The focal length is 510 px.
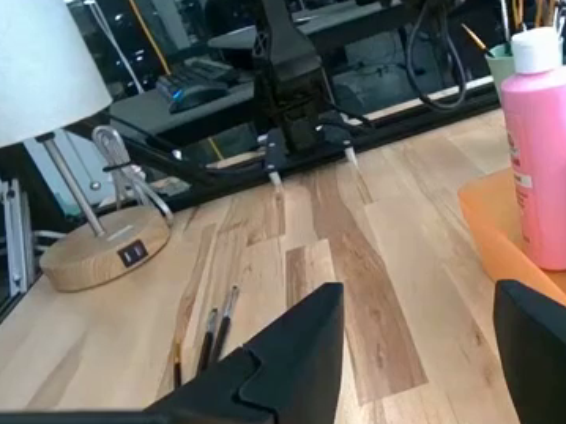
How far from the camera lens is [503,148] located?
551 mm

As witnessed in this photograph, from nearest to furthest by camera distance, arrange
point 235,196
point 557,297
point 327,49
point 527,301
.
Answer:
point 527,301 → point 557,297 → point 235,196 → point 327,49

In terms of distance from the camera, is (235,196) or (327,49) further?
(327,49)

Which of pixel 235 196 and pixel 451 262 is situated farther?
pixel 235 196

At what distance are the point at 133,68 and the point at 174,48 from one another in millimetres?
335

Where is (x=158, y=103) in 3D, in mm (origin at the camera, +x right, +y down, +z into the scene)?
(-280, -253, 1255)

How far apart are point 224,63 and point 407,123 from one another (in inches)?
28.50

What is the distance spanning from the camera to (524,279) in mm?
267

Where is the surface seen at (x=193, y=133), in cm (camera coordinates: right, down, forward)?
(-16.7, -15.3, 103.9)

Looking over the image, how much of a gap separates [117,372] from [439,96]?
592mm

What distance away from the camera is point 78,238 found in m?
0.673

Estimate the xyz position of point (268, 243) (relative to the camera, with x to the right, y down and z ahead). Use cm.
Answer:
(-1.2, 3.3, 54.6)

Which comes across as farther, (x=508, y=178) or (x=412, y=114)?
(x=412, y=114)

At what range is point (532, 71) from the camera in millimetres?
288

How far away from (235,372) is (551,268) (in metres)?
0.334

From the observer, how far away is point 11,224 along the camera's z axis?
70.1 centimetres

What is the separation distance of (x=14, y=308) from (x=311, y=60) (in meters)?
0.450

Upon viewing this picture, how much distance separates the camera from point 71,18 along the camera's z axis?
1.921ft

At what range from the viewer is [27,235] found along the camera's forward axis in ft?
2.312

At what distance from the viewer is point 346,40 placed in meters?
1.115

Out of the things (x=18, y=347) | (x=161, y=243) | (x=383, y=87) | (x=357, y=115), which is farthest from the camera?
(x=383, y=87)

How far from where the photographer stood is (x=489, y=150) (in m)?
0.561

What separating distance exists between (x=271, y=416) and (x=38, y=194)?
0.746 m
